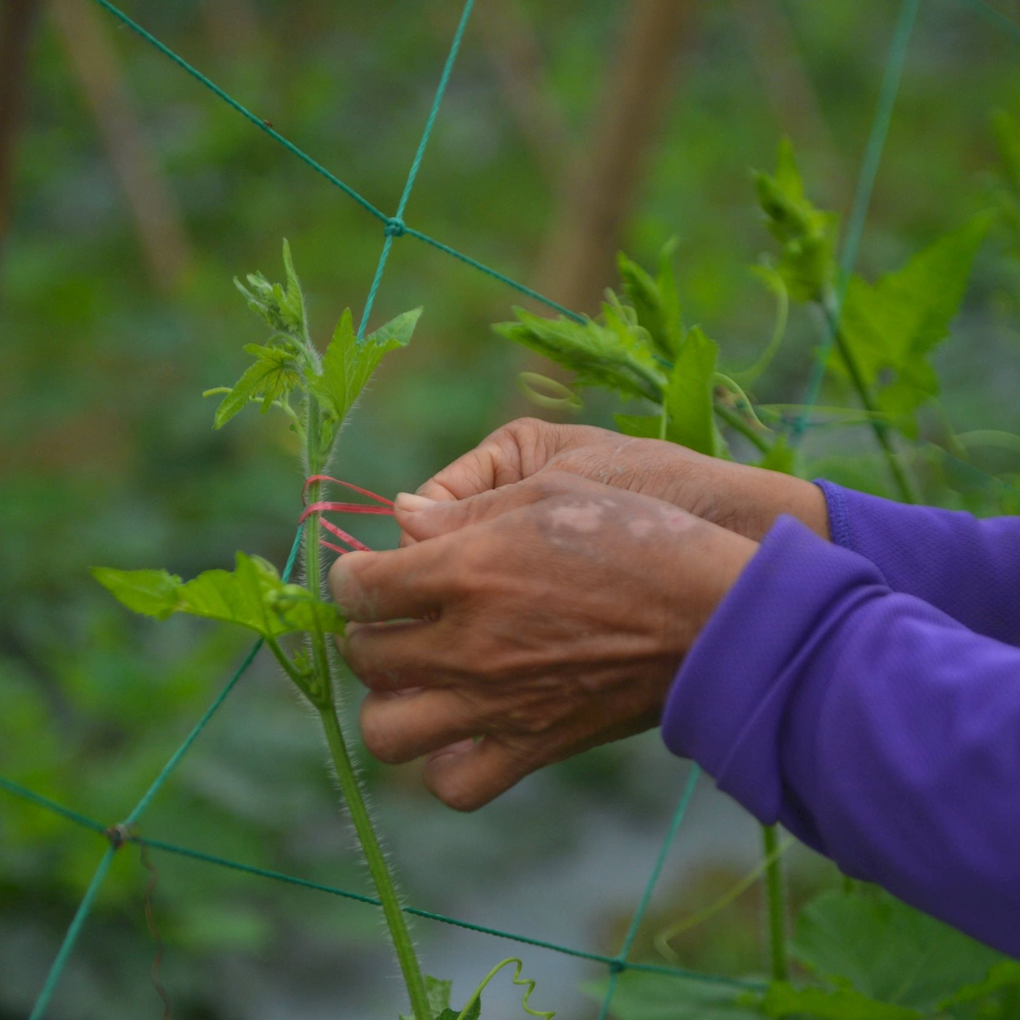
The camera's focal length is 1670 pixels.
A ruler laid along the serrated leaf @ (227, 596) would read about 8 centimeters.
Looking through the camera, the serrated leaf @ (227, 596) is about 50 centimeters away.
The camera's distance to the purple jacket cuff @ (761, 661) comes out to 48 centimeters.
